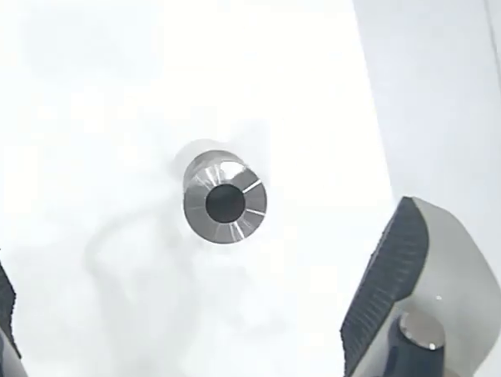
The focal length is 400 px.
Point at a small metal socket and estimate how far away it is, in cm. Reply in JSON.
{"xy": [224, 198], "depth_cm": 18.6}
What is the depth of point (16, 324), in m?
0.26
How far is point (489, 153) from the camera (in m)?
0.82
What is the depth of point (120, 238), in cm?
24.5
